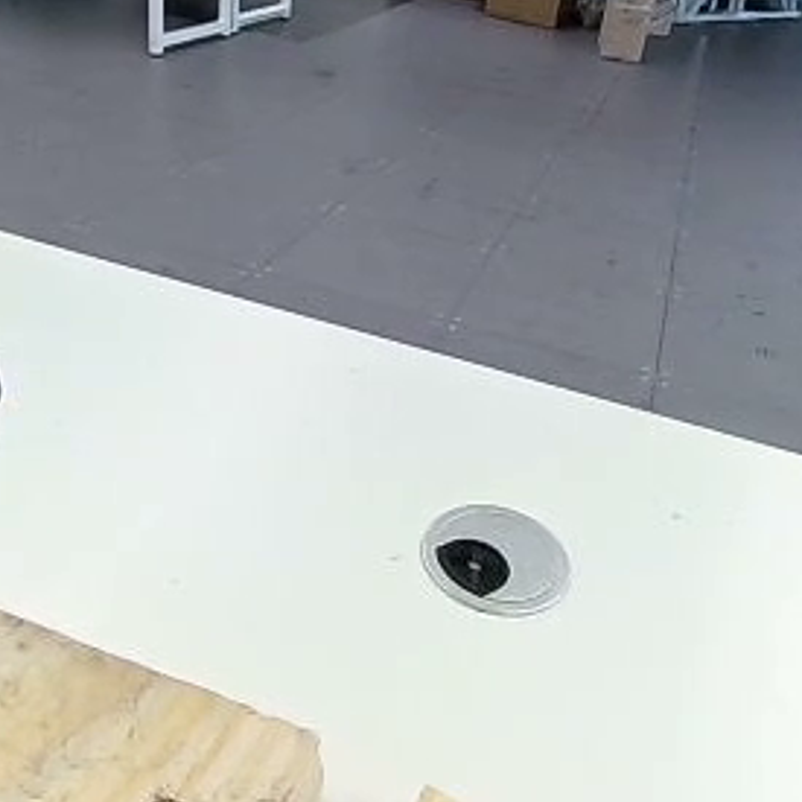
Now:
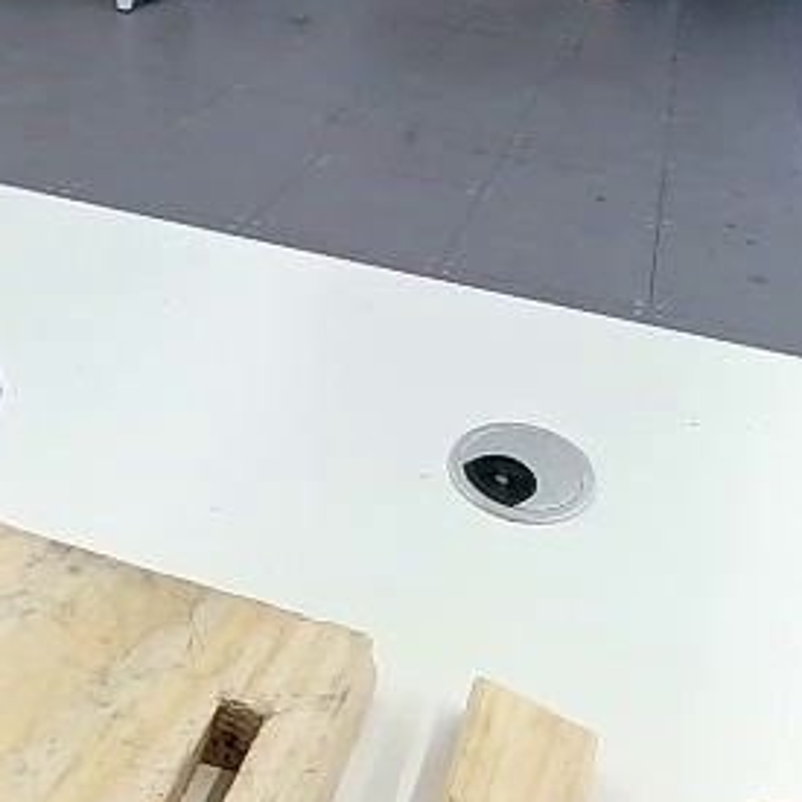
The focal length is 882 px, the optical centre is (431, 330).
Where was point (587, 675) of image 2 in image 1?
[544, 785]
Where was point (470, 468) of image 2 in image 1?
[442, 552]
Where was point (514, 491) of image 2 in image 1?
[486, 579]
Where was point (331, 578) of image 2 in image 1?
[288, 665]
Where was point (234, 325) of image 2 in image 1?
[219, 389]
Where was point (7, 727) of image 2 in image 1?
out of view
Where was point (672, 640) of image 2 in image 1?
[635, 751]
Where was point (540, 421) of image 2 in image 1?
[519, 506]
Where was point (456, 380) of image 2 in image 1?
[437, 458]
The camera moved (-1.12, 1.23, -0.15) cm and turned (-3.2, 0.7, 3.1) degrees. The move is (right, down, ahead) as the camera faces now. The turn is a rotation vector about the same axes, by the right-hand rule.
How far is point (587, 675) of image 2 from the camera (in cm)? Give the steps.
Match in image 1: (544, 785)
Lens distortion: small
Without the rotation = (544, 785) rotated by (3.2, -0.7, -3.1) degrees = (553, 717)
Shift in y = 717 - 675 = 42 px
Pixels from centre = 717 - 330 = 387 px
Depth = (focal length · move down - pixels from centre · move ahead) / shift = (882 · 1.23 - 387 · (-0.15)) / 42 = (1084.86 - (-58.05)) / 42 = 1142.91 / 42 = 27.2 cm
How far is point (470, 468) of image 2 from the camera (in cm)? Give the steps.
Match in image 1: (442, 552)
Lens distortion: small
Without the rotation = (442, 552) rotated by (3.2, -0.7, -3.1) degrees = (442, 500)
Shift in y = 500 - 468 = 32 px
Pixels from centre = 500 - 330 = 170 px
Depth = (focal length · move down - pixels from centre · move ahead) / shift = (882 · 1.23 - 170 · (-0.15)) / 32 = (1084.86 - (-25.5)) / 32 = 1110.36 / 32 = 34.7 cm
